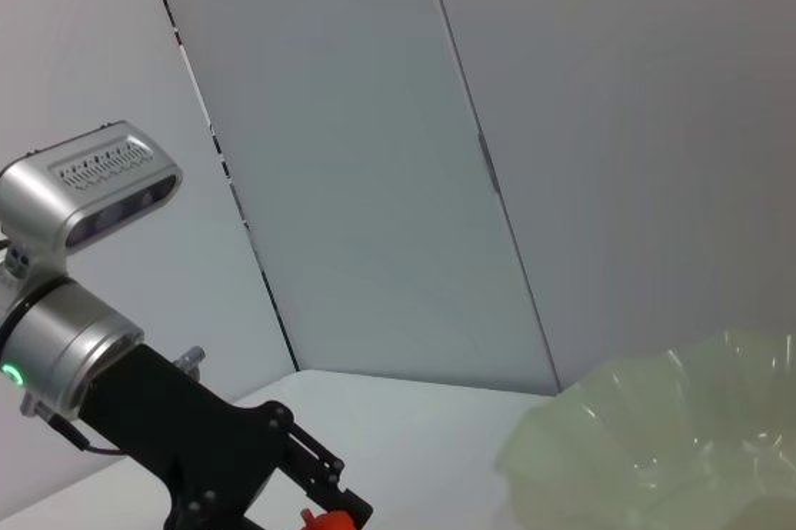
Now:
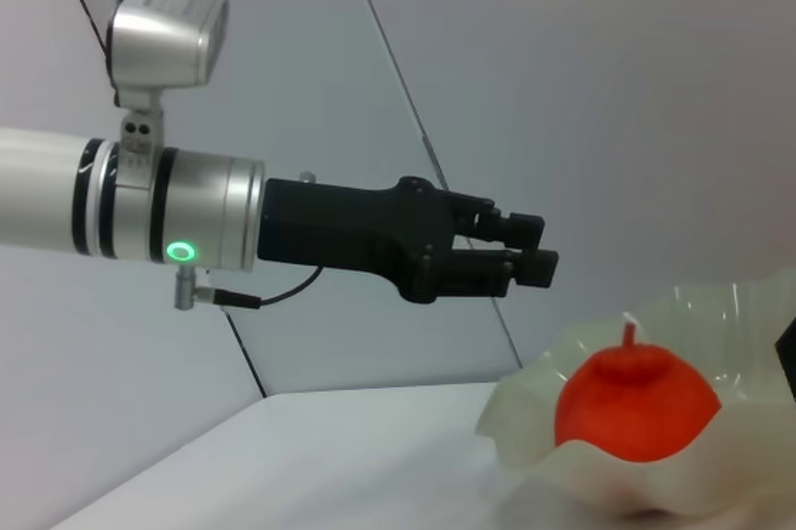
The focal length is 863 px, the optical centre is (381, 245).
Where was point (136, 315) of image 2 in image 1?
[179, 278]
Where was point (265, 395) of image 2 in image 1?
[298, 368]
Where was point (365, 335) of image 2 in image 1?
[402, 326]
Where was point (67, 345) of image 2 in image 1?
hidden
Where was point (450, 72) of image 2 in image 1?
[515, 74]
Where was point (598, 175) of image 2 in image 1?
[659, 202]
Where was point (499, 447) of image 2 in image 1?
[517, 493]
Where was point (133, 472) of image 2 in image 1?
hidden
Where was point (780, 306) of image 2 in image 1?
out of view
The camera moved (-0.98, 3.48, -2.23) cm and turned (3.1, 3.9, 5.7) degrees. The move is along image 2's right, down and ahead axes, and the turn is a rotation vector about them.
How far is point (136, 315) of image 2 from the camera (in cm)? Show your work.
In image 1: (179, 278)
Lens distortion: small
With the camera's turn undone = (179, 278) rotated by (-3.1, -3.9, -5.7) degrees = (122, 349)
Shift in y = 349 - 315 = 34 px
Pixels from centre = 349 - 245 = 104 px
Depth = (focal length * move down - pixels from centre * move ahead) / shift = (863 * 3.48 - 104 * (-2.23)) / 34 = (3003.24 - (-231.92)) / 34 = 3235.16 / 34 = 95.2 cm
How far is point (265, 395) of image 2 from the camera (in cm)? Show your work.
In image 1: (298, 368)
Lens distortion: small
With the camera's turn undone = (298, 368) rotated by (-3.1, -3.9, -5.7) degrees = (252, 428)
Shift in y = 428 - 395 = 33 px
Pixels from centre = 428 - 245 = 183 px
Depth = (focal length * move down - pixels from centre * move ahead) / shift = (863 * 3.48 - 183 * (-2.23)) / 33 = (3003.24 - (-408.09)) / 33 = 3411.33 / 33 = 103.4 cm
